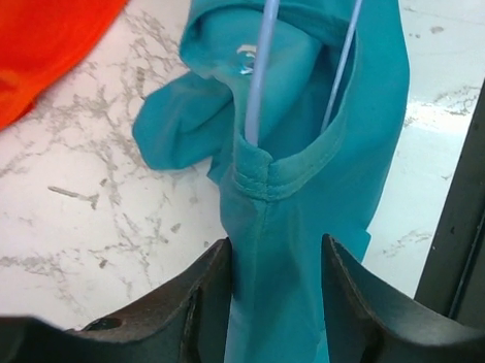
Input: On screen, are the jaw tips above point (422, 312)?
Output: yes
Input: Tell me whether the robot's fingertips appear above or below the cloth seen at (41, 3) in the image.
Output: below
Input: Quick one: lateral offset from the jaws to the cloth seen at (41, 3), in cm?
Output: 24.6 centimetres left
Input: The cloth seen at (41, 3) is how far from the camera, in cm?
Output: about 41.5 centimetres
